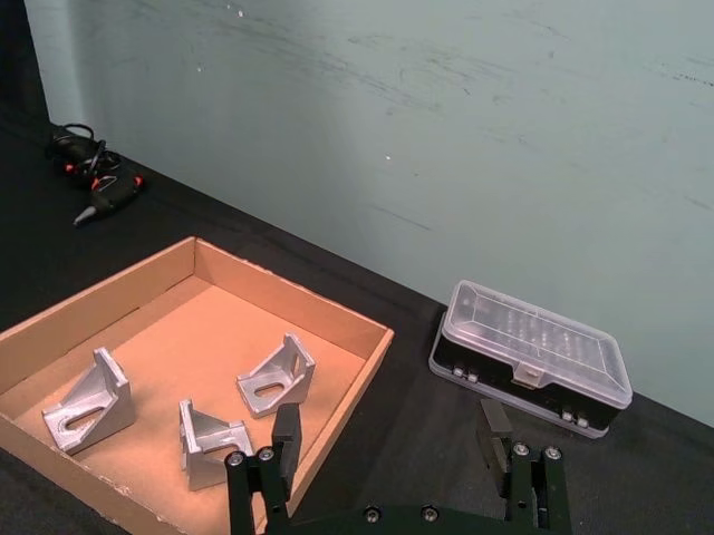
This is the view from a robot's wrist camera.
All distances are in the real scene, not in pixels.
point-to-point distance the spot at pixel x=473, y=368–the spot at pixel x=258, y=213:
63.1 centimetres
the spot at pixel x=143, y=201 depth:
50.1 centimetres
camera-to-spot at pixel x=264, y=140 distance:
80.7 centimetres
